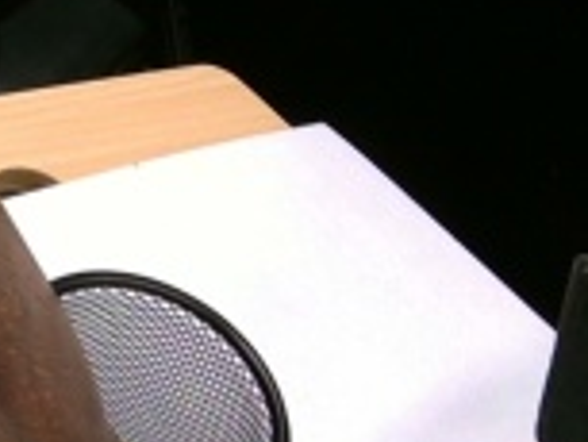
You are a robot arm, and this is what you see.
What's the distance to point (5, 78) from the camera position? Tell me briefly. 842 mm from the camera.
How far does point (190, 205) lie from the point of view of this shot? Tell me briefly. Roughly 472 mm.
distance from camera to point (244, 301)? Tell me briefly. Roughly 438 mm from the viewpoint.
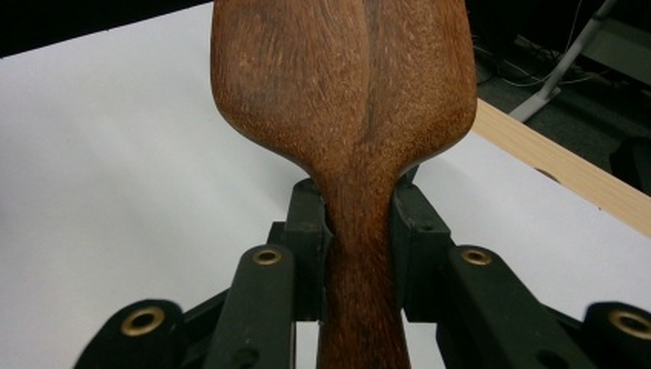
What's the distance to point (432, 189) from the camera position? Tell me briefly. 335 mm from the camera.
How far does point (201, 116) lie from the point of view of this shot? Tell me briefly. Roughly 377 mm.
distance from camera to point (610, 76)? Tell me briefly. Roughly 1578 mm from the viewpoint.
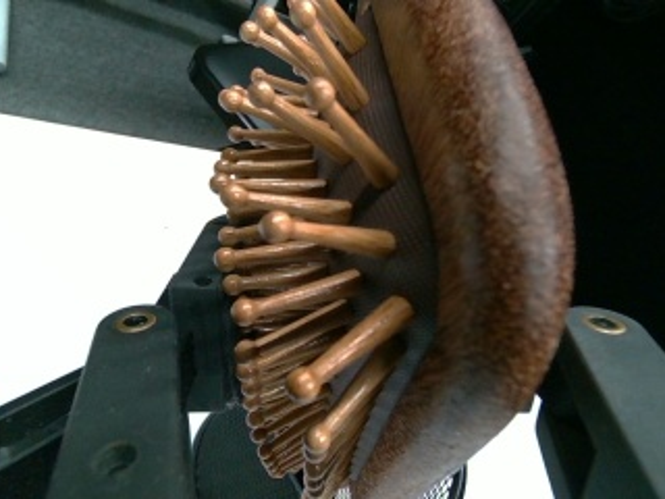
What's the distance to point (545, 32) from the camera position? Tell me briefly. 1187 mm from the camera.
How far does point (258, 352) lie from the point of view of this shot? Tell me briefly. Roughly 83 mm.
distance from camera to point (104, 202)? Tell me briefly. Roughly 296 mm from the viewpoint.
